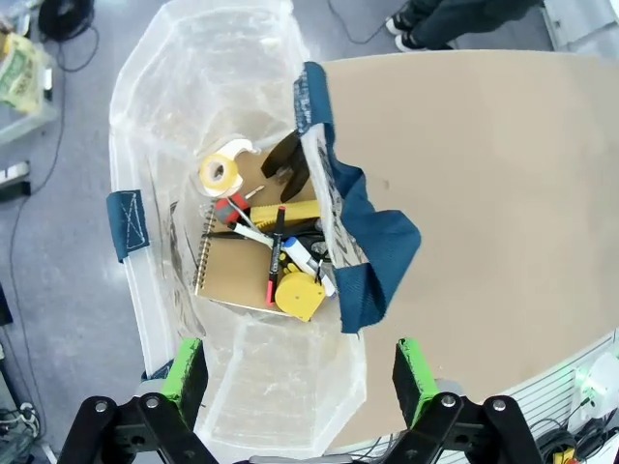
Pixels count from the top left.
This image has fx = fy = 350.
How far is the yellow tape roll near [221, 174] from where the picture was taken?
(1) 0.94 meters
(2) 4.06 meters
(3) 1.96 meters
(4) 0.45 meters
(4)
distance from camera to the tan spiral notebook near [238, 271]?
(1) 0.45 meters
(2) 0.22 meters
(1)
How far is the yellow tape measure near [299, 295] from me, looking through this camera?
(1) 0.43 meters
(2) 0.64 meters
(1)
Compare the depth of the point at [62, 250] and the point at [559, 58]; which is closer to the camera?
(1) the point at [62, 250]
(2) the point at [559, 58]
(2)
Is the point at [265, 69] farther from the camera than the point at [35, 192], or is it the other way around?
(1) the point at [265, 69]
(2) the point at [35, 192]
(2)
The point at [454, 344] — depth?
(1) 0.51 meters
(2) 1.04 meters
(1)
Give me the depth of the point at [477, 252].
(1) 0.12 meters
(2) 0.24 meters
(3) 0.50 meters
(3)
